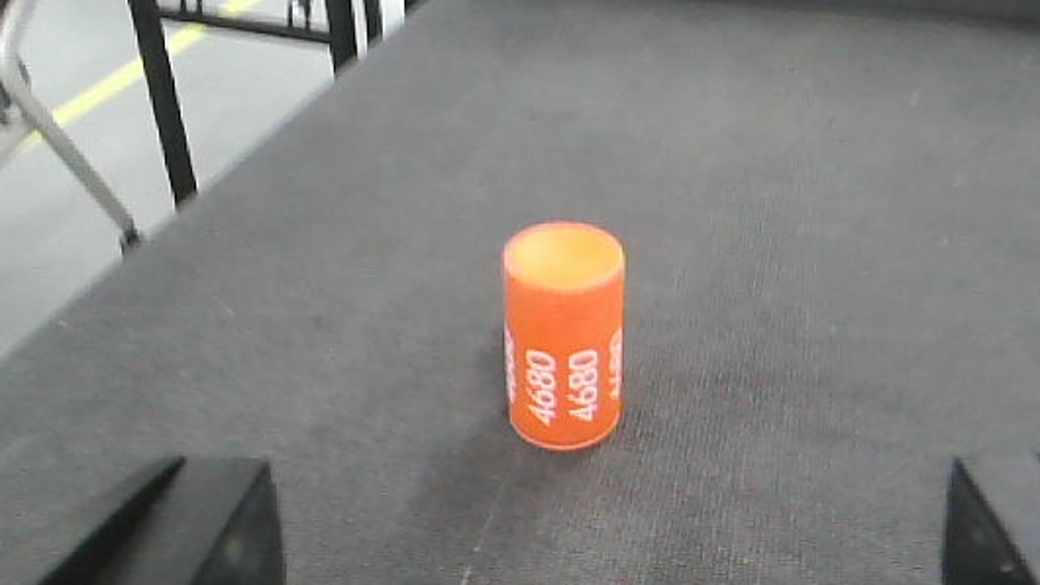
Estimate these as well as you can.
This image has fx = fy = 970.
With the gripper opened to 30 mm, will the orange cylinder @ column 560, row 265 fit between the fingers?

No.

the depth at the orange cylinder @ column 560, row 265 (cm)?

36.2 cm from the camera.

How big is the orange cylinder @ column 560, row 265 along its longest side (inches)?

3.5 in.

